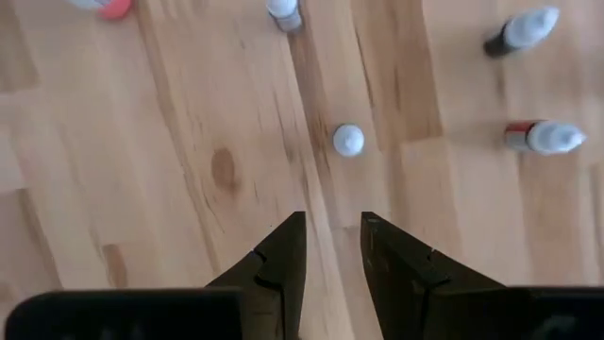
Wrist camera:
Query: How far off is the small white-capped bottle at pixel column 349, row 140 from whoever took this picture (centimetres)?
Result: 16.7
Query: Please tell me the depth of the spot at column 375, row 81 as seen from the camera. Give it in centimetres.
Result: 20.0
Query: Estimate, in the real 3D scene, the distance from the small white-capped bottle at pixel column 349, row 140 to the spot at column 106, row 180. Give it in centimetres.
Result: 18.3
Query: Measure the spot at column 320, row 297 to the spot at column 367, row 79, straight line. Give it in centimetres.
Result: 15.5
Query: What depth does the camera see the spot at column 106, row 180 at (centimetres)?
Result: 22.4
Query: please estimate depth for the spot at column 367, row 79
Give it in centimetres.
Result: 20.0
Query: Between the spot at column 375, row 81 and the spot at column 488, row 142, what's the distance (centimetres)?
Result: 8.4
